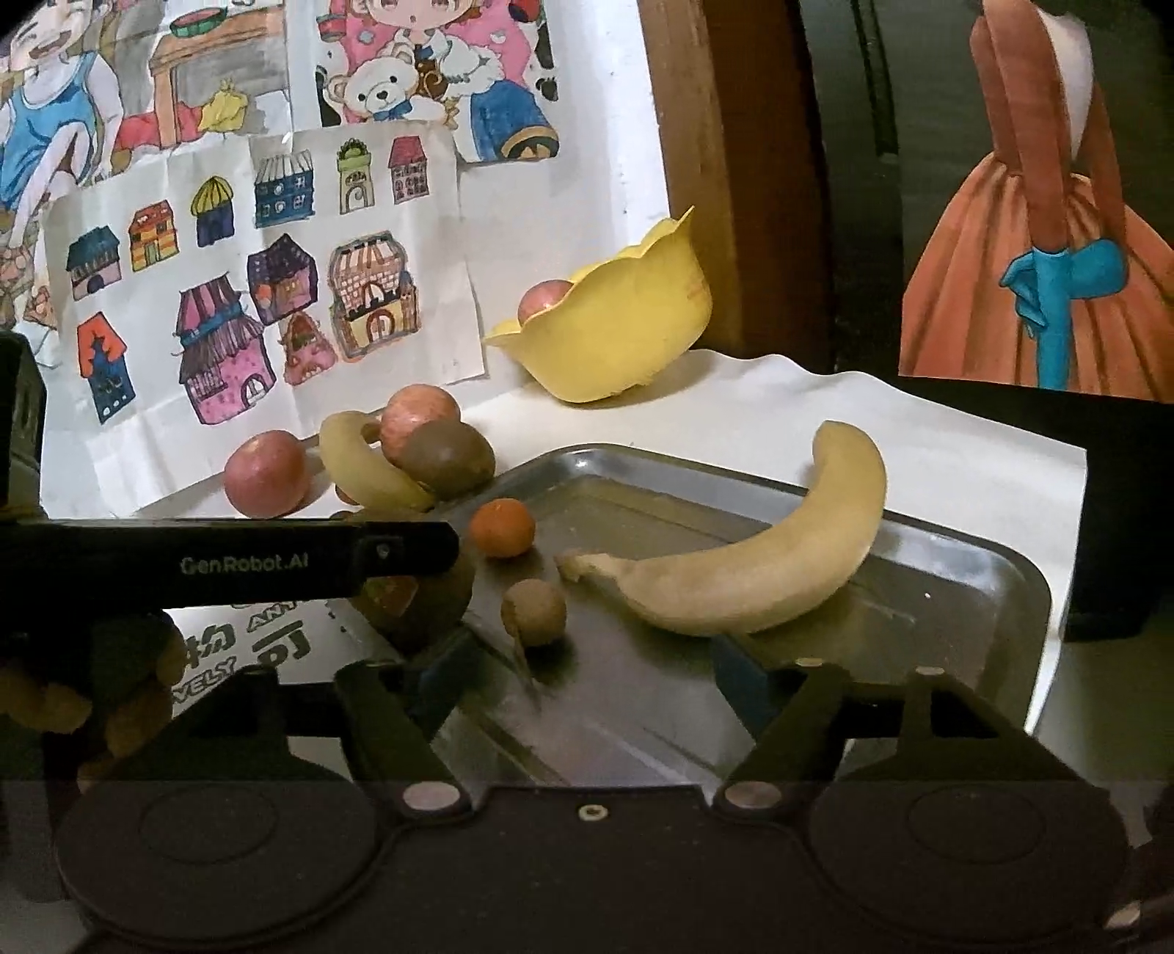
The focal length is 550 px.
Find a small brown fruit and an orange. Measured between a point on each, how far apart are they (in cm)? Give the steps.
Small brown fruit: at (534, 611), depth: about 20.6 cm
Orange: at (503, 527), depth: about 27.3 cm
Offset in the image plane: about 3.7 cm
Depth offset = 27.3 - 20.6 = 6.7 cm
Straight-line distance = sqrt(offset in the image plane^2 + depth offset^2) = sqrt(3.7^2 + 6.7^2) = 7.7 cm
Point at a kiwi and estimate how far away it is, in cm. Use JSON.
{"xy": [419, 617], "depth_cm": 20.3}
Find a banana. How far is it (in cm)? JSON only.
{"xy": [771, 558], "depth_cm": 19.7}
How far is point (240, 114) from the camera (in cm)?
27.6
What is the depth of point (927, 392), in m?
0.686
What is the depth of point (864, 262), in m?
0.621
